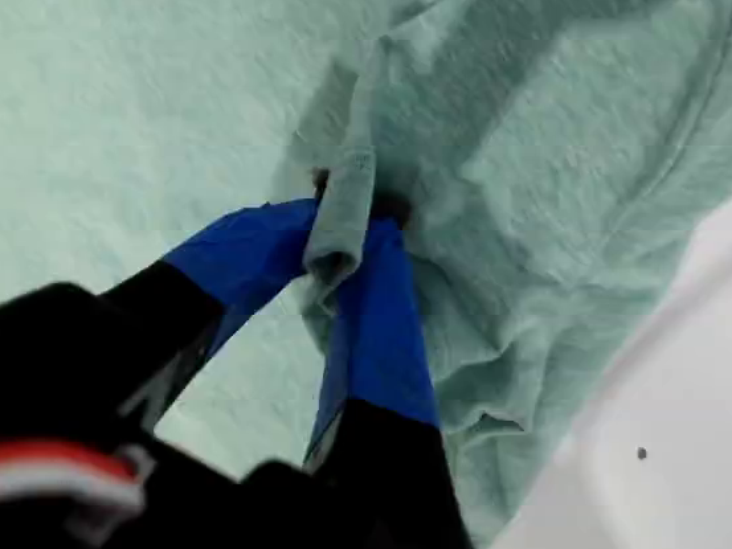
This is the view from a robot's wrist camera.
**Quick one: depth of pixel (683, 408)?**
20.0 cm

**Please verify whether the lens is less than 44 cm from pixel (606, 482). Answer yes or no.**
yes

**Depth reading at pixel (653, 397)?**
20.2 cm

